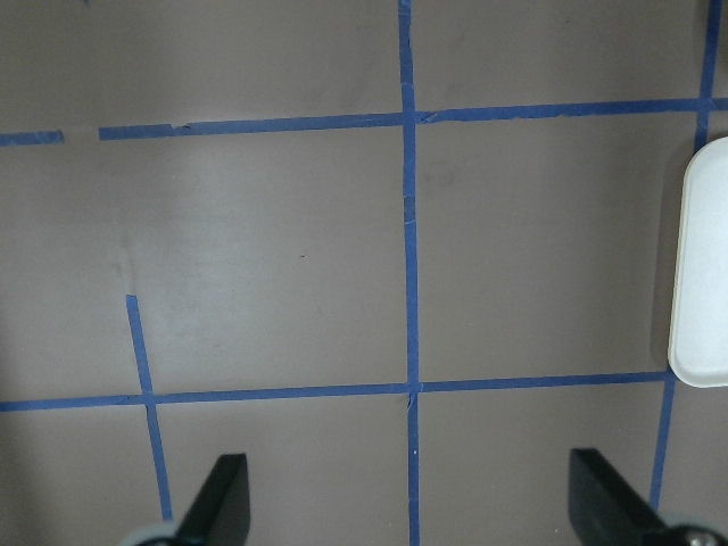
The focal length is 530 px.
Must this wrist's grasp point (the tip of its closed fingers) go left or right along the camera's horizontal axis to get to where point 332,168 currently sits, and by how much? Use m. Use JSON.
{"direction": "left", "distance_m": 0.039}

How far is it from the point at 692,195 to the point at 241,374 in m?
0.419

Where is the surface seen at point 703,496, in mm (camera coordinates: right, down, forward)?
(339, 223, 527)

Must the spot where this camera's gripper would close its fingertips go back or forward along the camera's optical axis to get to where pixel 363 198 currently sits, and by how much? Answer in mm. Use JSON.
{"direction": "forward", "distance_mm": 280}

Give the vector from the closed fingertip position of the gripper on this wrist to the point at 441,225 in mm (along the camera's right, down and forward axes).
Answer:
(52, -99, 287)

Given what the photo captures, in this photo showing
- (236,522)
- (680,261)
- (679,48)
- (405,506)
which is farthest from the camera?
(405,506)

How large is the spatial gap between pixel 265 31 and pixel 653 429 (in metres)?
0.496

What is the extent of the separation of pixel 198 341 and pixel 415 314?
0.197 metres

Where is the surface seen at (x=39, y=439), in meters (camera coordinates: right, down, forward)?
(-0.313, 0.158, 0.505)

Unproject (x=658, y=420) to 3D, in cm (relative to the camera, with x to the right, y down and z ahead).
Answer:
(27.9, 13.9, 50.2)

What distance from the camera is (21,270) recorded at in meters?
0.460

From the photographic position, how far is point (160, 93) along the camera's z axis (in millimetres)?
417

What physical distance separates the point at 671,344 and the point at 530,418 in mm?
141

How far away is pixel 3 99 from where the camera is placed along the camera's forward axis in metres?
0.422

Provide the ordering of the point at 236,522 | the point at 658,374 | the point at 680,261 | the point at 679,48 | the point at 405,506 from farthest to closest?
the point at 405,506
the point at 658,374
the point at 680,261
the point at 679,48
the point at 236,522

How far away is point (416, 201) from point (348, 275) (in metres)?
0.086

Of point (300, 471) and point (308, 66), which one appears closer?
point (308, 66)

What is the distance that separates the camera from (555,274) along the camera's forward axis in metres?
0.460

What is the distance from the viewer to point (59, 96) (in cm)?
41.8

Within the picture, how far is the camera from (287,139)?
1.401ft

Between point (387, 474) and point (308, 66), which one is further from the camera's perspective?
point (387, 474)

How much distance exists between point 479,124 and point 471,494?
354 mm

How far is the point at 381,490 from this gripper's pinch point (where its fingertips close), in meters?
0.395

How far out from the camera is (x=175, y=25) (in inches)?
15.87

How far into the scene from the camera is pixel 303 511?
1.737 ft

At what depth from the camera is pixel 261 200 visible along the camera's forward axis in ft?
1.447

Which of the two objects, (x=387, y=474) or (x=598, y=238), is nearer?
(x=598, y=238)
